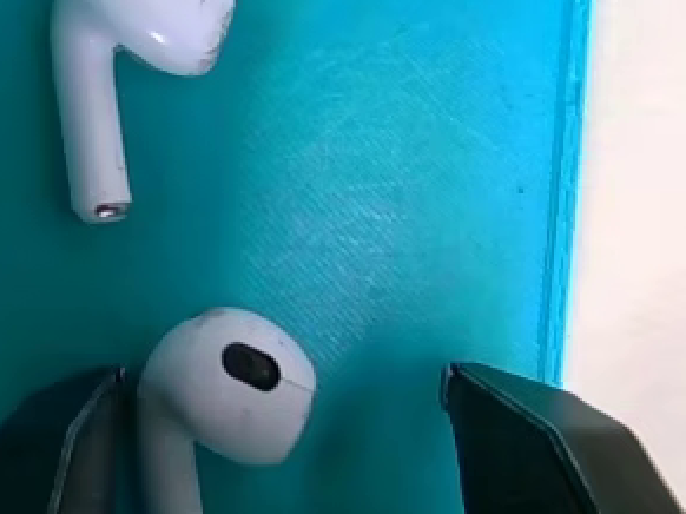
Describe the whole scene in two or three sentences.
Two white wireless earbuds lie on a blue-green surface, one at the upper left and partly cut off, the other lower down with a dark oval patch facing the camera. Two dark gripper fingers reach in from the bottom, with the lower earbud between them. A pale surface is visible along the right side.
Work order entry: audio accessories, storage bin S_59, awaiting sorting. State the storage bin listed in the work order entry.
Bin S_59
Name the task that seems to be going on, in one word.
Grasping
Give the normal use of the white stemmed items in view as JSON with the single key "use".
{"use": "listening to audio"}
Kindly provide the distance between pixel (206, 140) and the earbuds at pixel (208, 413). Say it as you would aloud.
three centimetres
